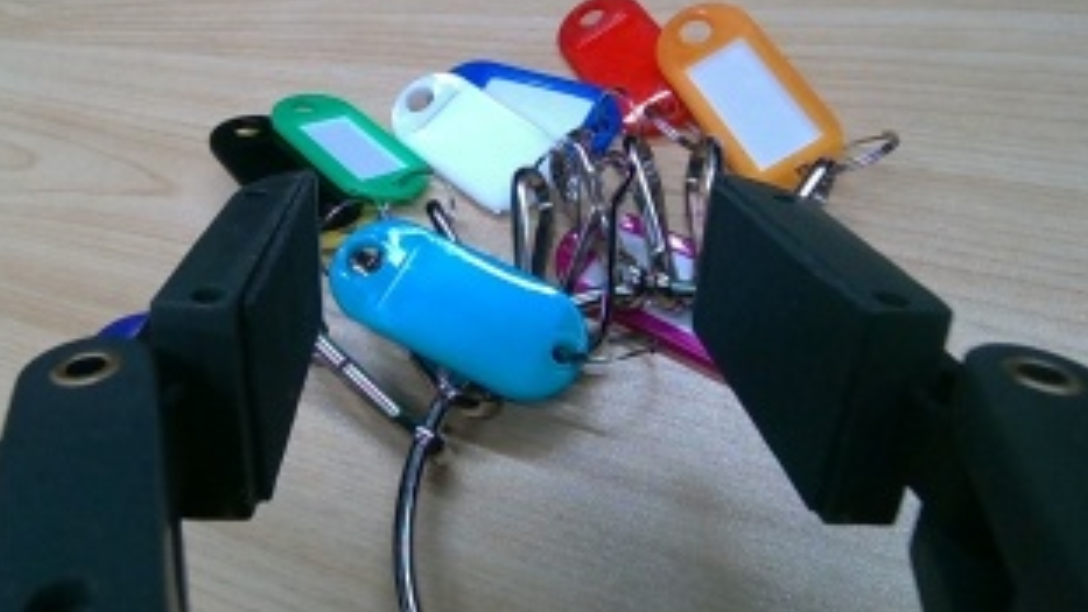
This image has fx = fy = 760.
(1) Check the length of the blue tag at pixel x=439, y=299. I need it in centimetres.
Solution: approximately 4.8 centimetres
